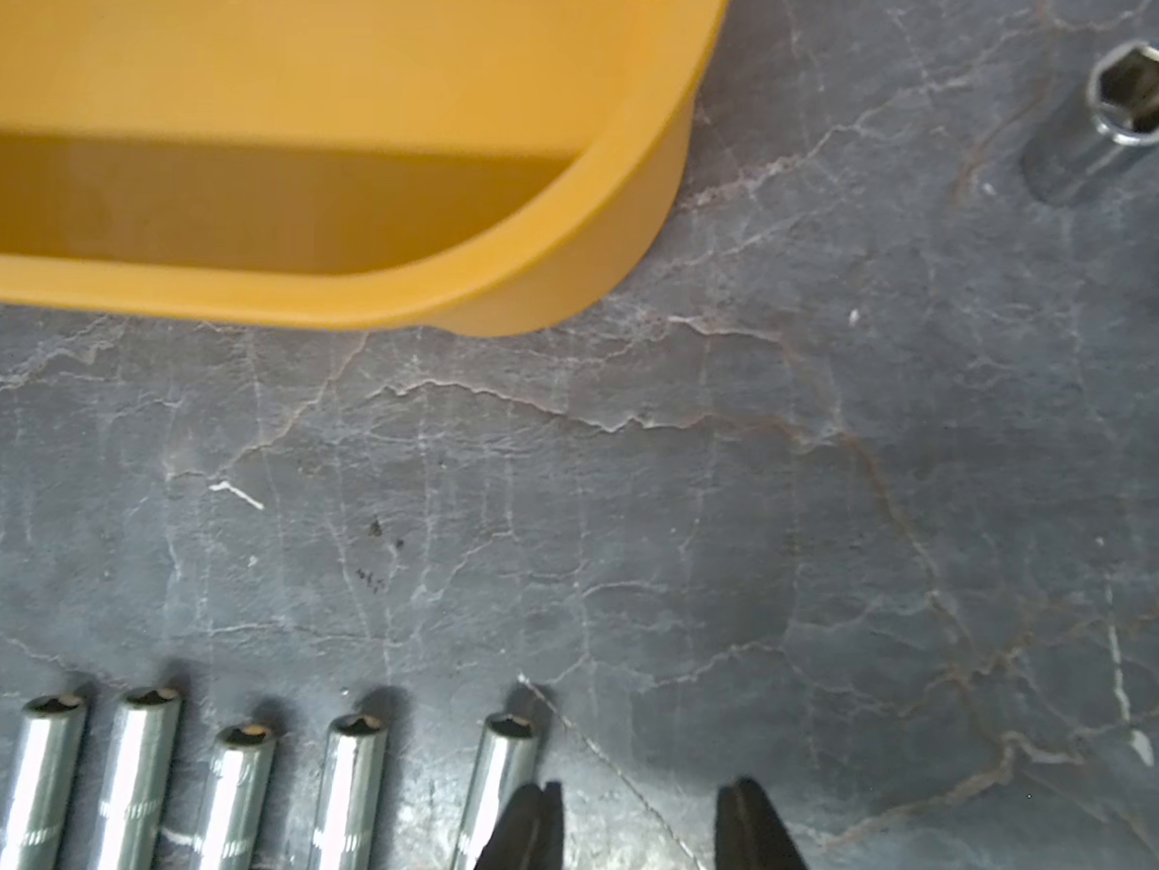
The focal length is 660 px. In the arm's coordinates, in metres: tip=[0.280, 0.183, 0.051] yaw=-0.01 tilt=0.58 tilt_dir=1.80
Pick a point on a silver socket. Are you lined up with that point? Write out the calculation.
Silver socket: pixel (53, 717)
Spot straight below the gripper: (673, 720)
Gap right in the picture ≈ -0.140 m
Gap up in the picture ≈ -0.003 m
Picture right, in the arm's axes = (cos(yaw), sin(yaw)) = (cos(-0.01), sin(-0.01)) = (1.000, -0.010)
Picture up, in the arm's axes = (-sin(yaw), cos(yaw)) = (0.010, 1.000)
Move = gap right × picture right + gap up × picture up = -0.140 × (1.000, -0.010) + (-0.003) × (0.010, 1.000) = (-0.140, -0.002) m
Target = tip + move = (0.280, 0.183) + (-0.140, -0.002) = (0.140, 0.181) m
Distance to move = √((-0.140)² + (-0.002)²) = 0.140 m
Lined up (within 0.02 m)? 0.140 ≥ 0.02, so no
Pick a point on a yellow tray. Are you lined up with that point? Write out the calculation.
Yellow tray: pixel (310, 86)
Spot straight below the gripper: (673, 720)
Gap right in the picture ≈ -0.083 m
Gap up in the picture ≈ 0.131 m
Picture right, in the arm's axes = (cos(yaw), sin(yaw)) = (cos(-0.01), sin(-0.01)) = (1.000, -0.010)
Picture up, in the arm's axes = (-sin(yaw), cos(yaw)) = (0.010, 1.000)
Move = gap right × picture right + gap up × picture up = -0.083 × (1.000, -0.010) + 0.131 × (0.010, 1.000) = (-0.082, 0.132) m
Target = tip + move = (0.280, 0.183) + (-0.082, 0.132) = (0.198, 0.315) m
Distance to move = √((-0.082)² + 0.132²) = 0.155 m
Lined up (within 0.02 m)? 0.155 ≥ 0.02, so no
